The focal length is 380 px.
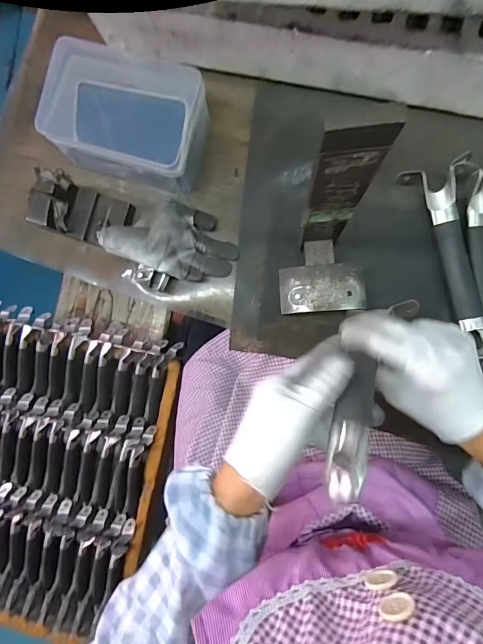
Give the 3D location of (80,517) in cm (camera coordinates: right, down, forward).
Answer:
(-29.7, 36.1, 70.8)

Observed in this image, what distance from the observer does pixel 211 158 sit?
499mm

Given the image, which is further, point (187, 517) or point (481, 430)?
point (481, 430)

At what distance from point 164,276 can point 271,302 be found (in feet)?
0.435

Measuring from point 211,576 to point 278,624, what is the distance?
5.6cm

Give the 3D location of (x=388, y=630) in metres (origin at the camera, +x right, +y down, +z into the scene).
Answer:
(0.075, 0.157, 0.196)

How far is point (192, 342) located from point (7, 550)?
54.4cm

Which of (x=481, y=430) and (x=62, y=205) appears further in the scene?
(x=62, y=205)

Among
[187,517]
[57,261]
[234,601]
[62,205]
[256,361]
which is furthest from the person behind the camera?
[256,361]

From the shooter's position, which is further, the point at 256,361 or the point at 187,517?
the point at 256,361

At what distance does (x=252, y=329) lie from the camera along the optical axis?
47.9 centimetres

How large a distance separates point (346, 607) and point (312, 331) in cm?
27.8

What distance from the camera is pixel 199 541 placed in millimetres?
271

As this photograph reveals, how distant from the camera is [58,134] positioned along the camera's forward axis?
18.26 inches

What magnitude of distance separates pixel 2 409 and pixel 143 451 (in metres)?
0.296

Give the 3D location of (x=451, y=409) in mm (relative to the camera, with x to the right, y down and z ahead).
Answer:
(164, 68, 301)

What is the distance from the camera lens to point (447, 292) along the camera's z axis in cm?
43.4

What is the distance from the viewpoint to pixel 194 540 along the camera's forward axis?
0.271 m

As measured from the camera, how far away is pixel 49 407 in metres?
0.741

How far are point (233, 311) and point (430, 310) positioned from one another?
0.231 metres

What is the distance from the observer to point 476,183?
0.421 metres

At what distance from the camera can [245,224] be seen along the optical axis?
0.482m

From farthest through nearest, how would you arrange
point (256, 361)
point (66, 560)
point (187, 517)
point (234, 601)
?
1. point (66, 560)
2. point (256, 361)
3. point (187, 517)
4. point (234, 601)
